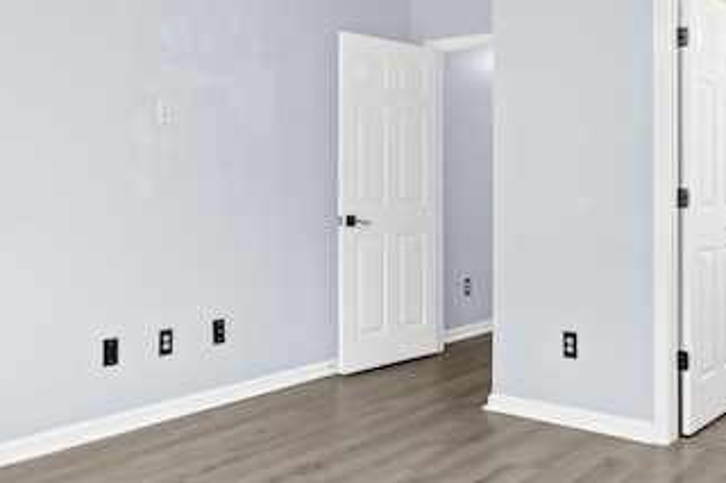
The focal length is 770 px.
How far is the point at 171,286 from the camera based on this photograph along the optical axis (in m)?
4.11

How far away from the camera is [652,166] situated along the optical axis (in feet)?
11.0

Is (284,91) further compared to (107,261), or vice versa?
(284,91)

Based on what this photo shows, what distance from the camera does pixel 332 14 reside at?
4.85 m

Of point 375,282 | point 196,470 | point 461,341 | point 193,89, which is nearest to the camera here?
point 196,470

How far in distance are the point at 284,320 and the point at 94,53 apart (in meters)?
1.83

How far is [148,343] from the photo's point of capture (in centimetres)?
403

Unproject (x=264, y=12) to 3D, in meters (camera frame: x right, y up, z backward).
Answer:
(-0.56, 1.33, -4.45)

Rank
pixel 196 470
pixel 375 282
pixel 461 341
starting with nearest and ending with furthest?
pixel 196 470 < pixel 375 282 < pixel 461 341

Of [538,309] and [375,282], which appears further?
[375,282]

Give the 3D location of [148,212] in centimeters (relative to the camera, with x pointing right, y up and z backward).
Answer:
(-106, 16, -399)

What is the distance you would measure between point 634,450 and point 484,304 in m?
2.85

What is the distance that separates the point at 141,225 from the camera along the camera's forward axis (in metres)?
3.97

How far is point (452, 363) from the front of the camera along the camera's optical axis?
510cm

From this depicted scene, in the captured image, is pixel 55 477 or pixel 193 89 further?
pixel 193 89

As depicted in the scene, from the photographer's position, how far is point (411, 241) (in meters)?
5.14

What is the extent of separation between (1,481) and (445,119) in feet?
12.3

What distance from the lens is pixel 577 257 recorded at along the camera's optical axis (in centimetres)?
364

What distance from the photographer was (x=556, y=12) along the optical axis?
11.9 ft

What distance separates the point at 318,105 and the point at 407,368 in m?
1.77

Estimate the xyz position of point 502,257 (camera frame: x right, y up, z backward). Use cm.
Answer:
(73, -8, -392)

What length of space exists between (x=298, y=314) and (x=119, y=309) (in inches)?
45.3

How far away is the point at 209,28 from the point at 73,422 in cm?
208
